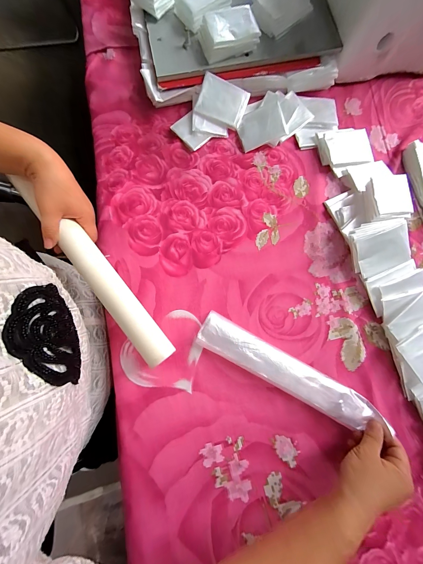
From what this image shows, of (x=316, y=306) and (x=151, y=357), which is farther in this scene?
(x=316, y=306)

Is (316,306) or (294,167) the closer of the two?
(316,306)

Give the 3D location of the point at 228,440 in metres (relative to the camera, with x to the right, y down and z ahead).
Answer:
(0.024, 0.228, 0.326)

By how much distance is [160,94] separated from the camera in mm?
407

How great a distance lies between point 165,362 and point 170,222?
0.229 m

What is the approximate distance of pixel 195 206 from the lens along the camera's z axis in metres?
0.399

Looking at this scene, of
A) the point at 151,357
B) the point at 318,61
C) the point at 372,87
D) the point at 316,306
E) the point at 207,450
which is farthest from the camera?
the point at 372,87

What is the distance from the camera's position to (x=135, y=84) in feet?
1.460

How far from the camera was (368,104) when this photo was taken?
0.454 m

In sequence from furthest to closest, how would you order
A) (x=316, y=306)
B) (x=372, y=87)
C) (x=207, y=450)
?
1. (x=372, y=87)
2. (x=316, y=306)
3. (x=207, y=450)

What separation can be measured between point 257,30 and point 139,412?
2.119 ft

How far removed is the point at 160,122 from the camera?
0.431 meters

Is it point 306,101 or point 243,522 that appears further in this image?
point 306,101

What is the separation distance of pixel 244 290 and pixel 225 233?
4.11 inches

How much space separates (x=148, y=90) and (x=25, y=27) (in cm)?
170.7

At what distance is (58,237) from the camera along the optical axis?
0.305m

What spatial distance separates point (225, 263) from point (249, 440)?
267mm

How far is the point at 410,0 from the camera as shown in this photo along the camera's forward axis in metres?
0.338

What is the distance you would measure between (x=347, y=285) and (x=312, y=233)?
0.343 feet

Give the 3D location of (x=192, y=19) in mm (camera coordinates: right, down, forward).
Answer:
(-34, -465, 403)

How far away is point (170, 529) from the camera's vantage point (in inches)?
11.86

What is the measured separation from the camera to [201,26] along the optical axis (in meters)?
0.402

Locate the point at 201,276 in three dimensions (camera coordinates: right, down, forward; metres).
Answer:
(-0.017, -0.008, 0.374)
